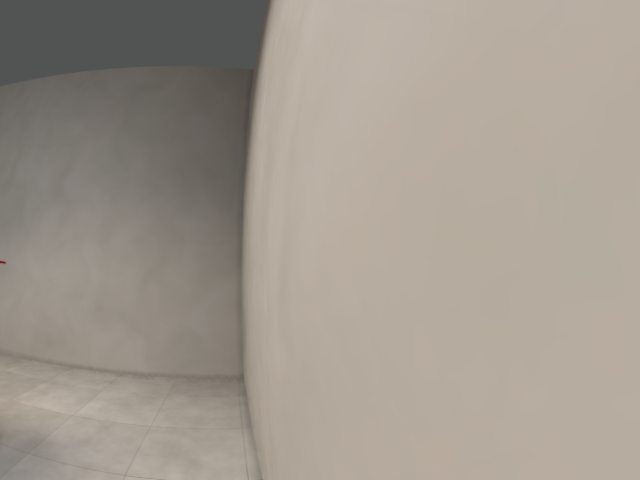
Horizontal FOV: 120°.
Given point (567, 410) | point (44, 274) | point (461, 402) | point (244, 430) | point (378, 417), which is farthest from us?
point (44, 274)

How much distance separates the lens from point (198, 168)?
2.183 m

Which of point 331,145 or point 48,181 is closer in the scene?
point 331,145

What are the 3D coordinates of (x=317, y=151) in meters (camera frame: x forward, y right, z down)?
(0.226, -0.002, -0.068)

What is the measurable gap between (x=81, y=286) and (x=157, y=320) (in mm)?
681

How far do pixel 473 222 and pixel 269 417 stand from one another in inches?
22.95

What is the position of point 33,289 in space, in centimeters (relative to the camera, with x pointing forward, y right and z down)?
(164.4, -227.9, 39.4)

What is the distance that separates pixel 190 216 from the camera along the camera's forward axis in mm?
2119

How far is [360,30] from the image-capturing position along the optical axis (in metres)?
0.145

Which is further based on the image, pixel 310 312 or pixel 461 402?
pixel 310 312

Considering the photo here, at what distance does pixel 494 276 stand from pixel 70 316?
262.0cm

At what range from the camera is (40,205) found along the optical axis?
5.723ft

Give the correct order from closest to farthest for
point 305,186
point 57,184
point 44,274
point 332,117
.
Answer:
point 332,117 → point 305,186 → point 44,274 → point 57,184

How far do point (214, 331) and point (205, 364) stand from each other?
26.3 centimetres

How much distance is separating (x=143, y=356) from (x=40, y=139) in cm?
210.1

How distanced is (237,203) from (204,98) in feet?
3.250

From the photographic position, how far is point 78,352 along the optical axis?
67.04 inches

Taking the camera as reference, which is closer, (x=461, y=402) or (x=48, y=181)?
(x=461, y=402)

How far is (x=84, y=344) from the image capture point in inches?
68.15

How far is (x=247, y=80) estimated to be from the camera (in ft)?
7.876

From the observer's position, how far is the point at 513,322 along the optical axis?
59mm

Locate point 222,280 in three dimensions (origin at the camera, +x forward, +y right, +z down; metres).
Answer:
(2.123, -0.707, 0.294)

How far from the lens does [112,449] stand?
2.696 feet
